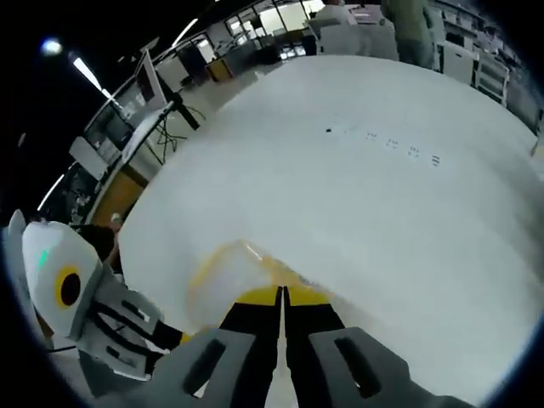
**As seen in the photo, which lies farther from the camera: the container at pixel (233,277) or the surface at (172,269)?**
the surface at (172,269)

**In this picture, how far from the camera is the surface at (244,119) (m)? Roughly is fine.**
0.47 metres

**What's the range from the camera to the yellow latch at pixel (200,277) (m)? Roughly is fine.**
0.26 metres

